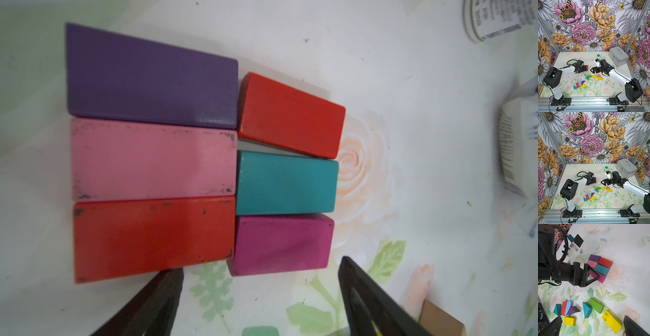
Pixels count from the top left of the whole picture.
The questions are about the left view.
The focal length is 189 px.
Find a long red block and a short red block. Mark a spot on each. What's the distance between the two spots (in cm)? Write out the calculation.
Long red block: pixel (151, 235), depth ≈ 7.5 cm
Short red block: pixel (290, 116), depth ≈ 9.9 cm
Offset in the image plane ≈ 7.7 cm
Depth offset = 9.9 − 7.5 = 2.4 cm
Straight-line distance = √(offset in the image plane² + depth offset²) = √(7.7² + 2.4²) = 8.1 cm
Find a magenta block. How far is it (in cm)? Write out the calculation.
Pixel: (281, 245)
Edge pixels: (280, 215), (282, 271)
Size in the image = √((282 − 280)² + (271 − 215)²) = 56 px
Real size ≈ 3.0 cm
Distance = focal length × real size / size in the image = 189 × 3.0 / 56 = 10.1 cm
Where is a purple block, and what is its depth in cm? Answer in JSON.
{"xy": [151, 78], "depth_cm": 7.2}
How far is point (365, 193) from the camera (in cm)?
14.1
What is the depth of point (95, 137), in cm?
6.6
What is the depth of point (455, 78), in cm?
16.9
